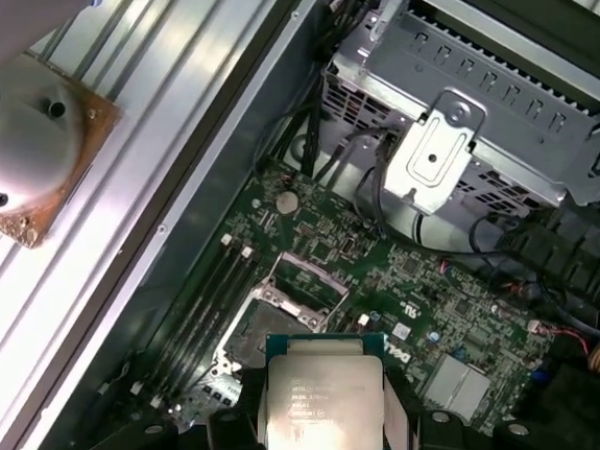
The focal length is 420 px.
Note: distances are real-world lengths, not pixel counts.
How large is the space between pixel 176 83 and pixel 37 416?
0.305 m

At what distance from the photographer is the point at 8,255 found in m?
0.395

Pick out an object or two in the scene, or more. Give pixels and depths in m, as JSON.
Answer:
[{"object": "socket", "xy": [257, 333], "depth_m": 0.364}, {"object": "cpu", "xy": [322, 419], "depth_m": 0.152}]

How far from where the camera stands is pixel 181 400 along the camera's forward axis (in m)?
0.363

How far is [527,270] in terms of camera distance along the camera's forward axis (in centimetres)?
35.4

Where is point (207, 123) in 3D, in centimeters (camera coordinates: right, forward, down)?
(-5.0, 22.4, -5.5)

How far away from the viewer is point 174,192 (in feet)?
0.733

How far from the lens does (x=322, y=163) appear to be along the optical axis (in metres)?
0.392

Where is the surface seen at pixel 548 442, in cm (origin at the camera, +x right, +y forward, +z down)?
(6.0, 9.9, 5.3)

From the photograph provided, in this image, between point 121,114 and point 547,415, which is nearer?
point 547,415

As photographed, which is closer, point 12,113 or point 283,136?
point 12,113

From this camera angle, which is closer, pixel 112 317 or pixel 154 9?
pixel 112 317

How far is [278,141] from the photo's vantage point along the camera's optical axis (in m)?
0.389

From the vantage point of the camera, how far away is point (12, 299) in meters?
0.393

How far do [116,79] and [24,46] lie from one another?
0.145 m

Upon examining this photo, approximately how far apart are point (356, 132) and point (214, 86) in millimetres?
147

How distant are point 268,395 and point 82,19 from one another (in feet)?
1.395

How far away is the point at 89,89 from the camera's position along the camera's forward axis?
0.395 metres
